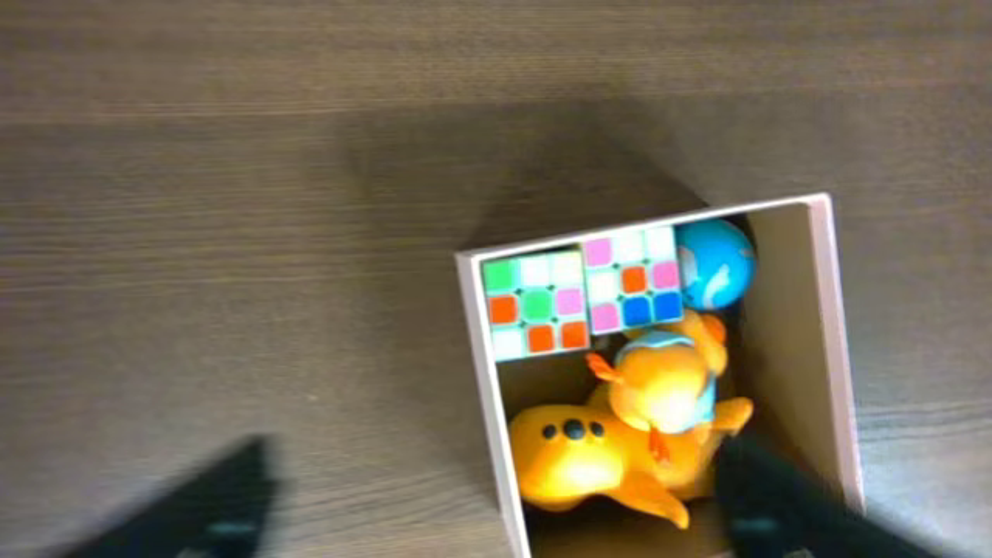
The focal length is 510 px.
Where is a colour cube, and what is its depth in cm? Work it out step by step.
Position in the image: (631, 262)
Edge pixels: (626, 231), (638, 326)
Size in the image = sqrt((638 - 626)^2 + (326 - 231)^2) = 96 px
Physical size: about 5.5 cm
Depth = focal length * physical size / size in the image = 510 * 5.5 / 96 = 29.2 cm
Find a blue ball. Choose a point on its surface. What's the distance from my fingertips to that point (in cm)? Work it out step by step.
Where the fingertips would meet: pixel (492, 458), depth: about 9.5 cm
Blue ball: pixel (718, 262), depth: about 29.3 cm
Forward = object depth - fingertip depth = 29.3 - 9.5 = 19.8 cm
Right of the fingertips: about 13.0 cm
Down from the fingertips: about -4.4 cm
Straight-line distance = sqrt(forward^2 + right^2 + down^2) = sqrt(19.8^2 + 13.0^2 + (-4.4)^2) = 24.1 cm
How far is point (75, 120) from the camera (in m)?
0.296
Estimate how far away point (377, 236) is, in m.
0.326
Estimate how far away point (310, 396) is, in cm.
32.5
